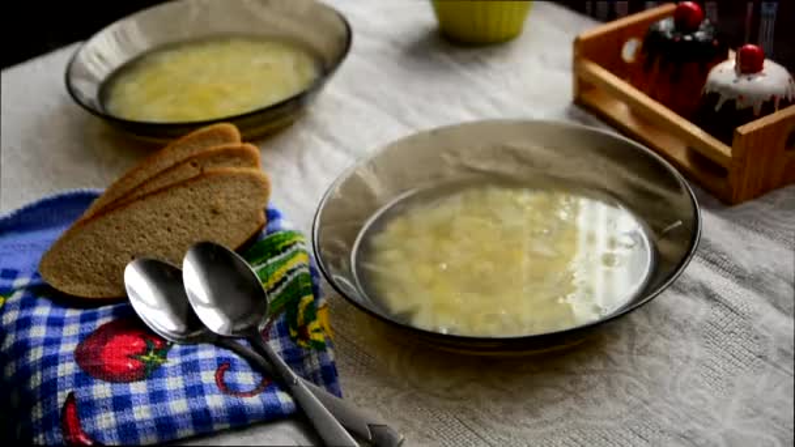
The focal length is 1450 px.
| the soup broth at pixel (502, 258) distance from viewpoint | 78 cm |
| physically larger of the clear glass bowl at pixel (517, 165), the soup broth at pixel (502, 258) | the clear glass bowl |
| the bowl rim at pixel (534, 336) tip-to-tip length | 20 cm |
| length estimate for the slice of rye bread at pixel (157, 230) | 14 cm |
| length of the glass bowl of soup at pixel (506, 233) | 21 cm |
